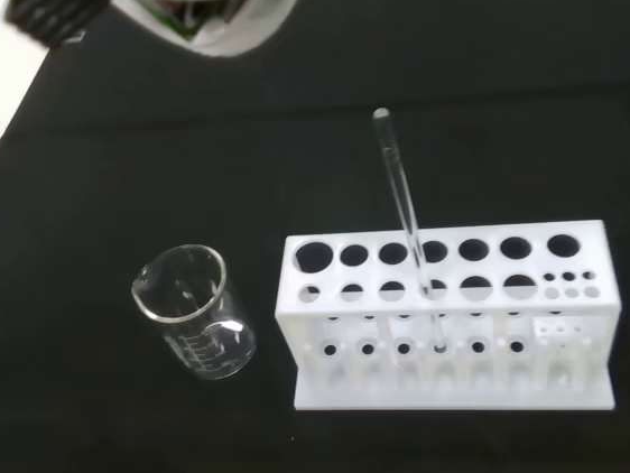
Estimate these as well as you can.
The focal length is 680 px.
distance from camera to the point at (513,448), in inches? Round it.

19 in

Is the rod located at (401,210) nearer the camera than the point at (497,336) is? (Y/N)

Y

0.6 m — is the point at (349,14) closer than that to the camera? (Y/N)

N

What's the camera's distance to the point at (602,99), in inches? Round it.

27 in

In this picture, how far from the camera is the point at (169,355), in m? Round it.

0.58 m

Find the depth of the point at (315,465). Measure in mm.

496 mm

